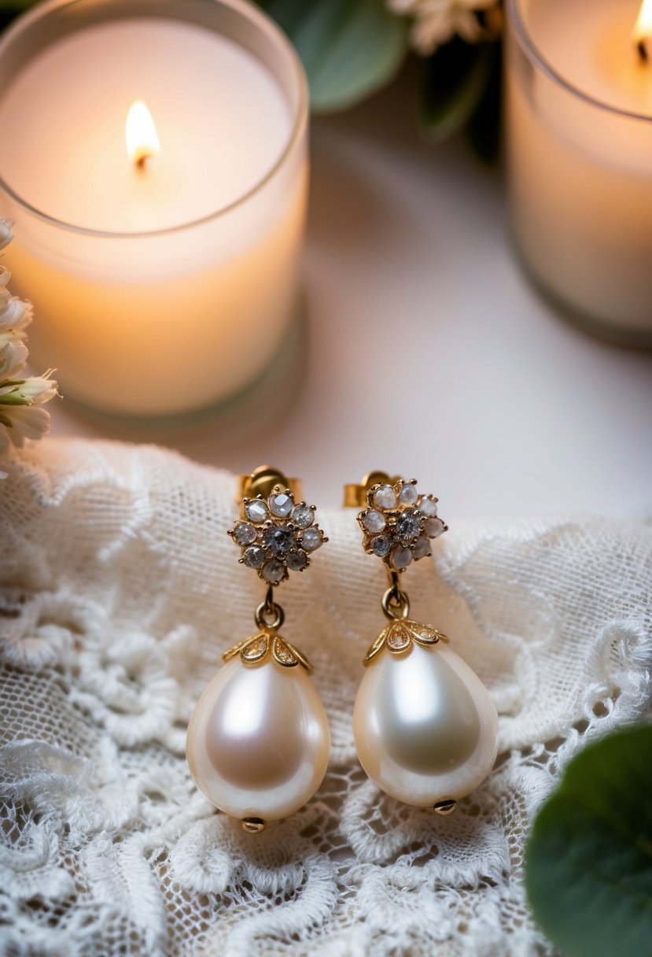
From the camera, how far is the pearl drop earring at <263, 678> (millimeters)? It's roughly 145 mm from the lens.
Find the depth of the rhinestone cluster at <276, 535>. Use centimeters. The camera is 15.0 cm from the rhinestone cluster at <276, 535>.
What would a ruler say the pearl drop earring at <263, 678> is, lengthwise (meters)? Roughly 0.031 m.
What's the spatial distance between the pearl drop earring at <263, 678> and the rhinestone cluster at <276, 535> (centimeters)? Straight line: 1.3 cm.
